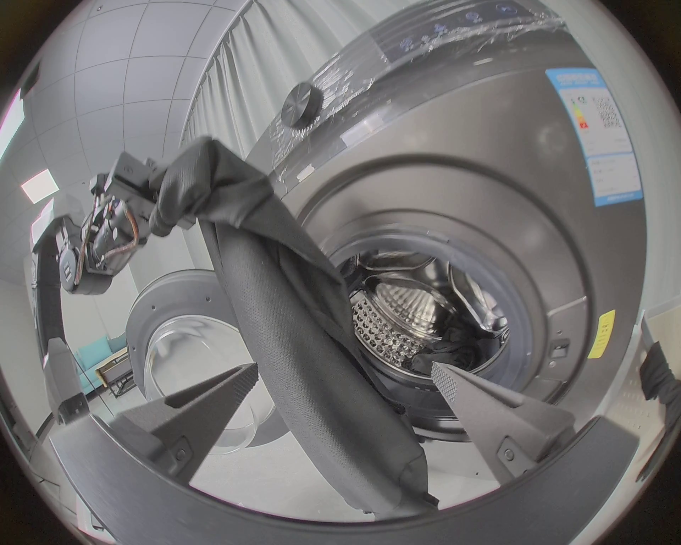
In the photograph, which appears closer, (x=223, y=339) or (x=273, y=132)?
(x=273, y=132)

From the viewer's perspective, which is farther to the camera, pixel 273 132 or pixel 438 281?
pixel 438 281

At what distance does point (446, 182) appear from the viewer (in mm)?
138

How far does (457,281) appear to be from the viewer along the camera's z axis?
418mm

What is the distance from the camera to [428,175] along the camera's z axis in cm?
14.4

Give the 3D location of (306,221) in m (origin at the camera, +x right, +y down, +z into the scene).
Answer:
(-0.050, -0.073, 0.259)

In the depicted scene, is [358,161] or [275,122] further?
[275,122]

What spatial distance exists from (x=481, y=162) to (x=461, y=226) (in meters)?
0.06

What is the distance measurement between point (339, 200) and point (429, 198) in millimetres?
104

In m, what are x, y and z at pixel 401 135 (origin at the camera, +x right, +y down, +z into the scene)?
(0.052, -0.118, 0.134)

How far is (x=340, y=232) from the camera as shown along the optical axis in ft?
0.77

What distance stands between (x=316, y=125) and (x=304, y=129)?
0.02 m

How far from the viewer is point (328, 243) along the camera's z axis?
9.93 inches

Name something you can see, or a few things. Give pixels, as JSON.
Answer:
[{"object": "garment", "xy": [297, 333]}]

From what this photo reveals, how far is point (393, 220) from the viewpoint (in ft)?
0.61

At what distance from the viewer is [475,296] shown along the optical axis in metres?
0.41

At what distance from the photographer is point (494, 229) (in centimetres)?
12.8

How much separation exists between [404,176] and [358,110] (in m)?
0.08
